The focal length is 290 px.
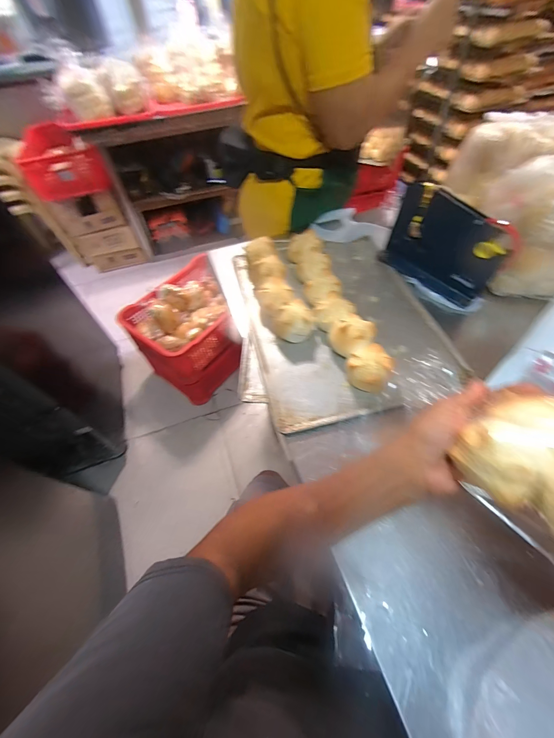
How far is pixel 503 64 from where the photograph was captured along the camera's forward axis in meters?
1.190

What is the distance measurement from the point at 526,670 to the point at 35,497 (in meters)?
1.317

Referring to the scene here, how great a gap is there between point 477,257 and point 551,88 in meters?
2.340

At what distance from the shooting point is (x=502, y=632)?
298mm

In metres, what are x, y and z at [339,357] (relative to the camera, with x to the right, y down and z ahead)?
(0.108, -0.019, 0.505)

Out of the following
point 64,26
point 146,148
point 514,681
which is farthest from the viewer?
point 64,26

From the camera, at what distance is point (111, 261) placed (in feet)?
5.915

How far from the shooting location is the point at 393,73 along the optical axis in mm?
519

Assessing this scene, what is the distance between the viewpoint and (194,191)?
1583mm

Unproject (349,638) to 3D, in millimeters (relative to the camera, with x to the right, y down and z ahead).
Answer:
(75, 278, 301)

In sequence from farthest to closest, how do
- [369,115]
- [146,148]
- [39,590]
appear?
1. [146,148]
2. [39,590]
3. [369,115]

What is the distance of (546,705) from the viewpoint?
26.3 centimetres

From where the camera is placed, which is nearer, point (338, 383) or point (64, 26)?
point (338, 383)

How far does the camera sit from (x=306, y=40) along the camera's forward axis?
477 mm

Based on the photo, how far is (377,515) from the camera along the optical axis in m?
0.295

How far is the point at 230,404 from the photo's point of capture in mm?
1270

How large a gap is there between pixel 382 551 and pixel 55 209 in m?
1.999

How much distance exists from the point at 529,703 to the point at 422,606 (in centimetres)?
9.9

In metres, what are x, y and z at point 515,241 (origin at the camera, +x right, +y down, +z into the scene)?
(0.384, -0.205, 0.470)

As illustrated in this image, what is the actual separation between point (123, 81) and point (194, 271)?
32.84 inches

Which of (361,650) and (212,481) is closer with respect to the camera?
(361,650)

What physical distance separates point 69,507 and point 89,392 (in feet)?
1.569

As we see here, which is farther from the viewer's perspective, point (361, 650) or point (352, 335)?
point (352, 335)
